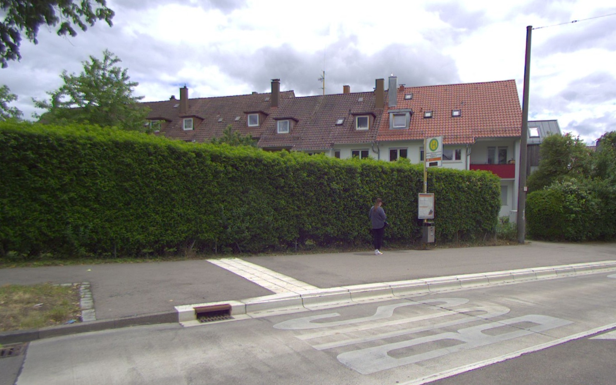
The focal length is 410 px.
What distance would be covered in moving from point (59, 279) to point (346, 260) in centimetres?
621

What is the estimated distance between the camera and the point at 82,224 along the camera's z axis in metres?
9.70

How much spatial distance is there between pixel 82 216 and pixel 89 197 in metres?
0.47

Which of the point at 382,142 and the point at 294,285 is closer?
the point at 294,285

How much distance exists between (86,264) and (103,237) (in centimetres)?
121

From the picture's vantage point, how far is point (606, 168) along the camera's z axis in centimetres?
2386

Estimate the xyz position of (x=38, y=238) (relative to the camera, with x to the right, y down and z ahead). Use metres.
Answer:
(-6.01, 1.01, 9.43)

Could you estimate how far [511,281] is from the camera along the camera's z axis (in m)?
9.06

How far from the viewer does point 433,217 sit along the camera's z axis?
610 inches

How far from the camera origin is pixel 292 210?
12337 millimetres

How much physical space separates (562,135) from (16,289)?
24379 millimetres

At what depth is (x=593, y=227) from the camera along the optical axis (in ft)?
69.9

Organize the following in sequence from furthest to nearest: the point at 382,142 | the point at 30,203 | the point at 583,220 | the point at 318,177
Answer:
the point at 382,142 → the point at 583,220 → the point at 318,177 → the point at 30,203

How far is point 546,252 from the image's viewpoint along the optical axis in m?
13.7

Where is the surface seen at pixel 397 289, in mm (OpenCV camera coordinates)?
(1763, 1824, 7799)

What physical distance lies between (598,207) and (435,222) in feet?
38.5

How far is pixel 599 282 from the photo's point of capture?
29.1 feet

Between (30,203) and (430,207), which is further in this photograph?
(430,207)

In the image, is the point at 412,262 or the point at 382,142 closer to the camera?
the point at 412,262

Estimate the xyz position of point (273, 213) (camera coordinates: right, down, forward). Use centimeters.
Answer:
(-101, 61, 1203)

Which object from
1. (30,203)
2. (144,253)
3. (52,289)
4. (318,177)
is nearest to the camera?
(52,289)

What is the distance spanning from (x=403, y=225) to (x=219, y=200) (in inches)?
270

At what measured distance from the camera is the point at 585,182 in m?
20.7
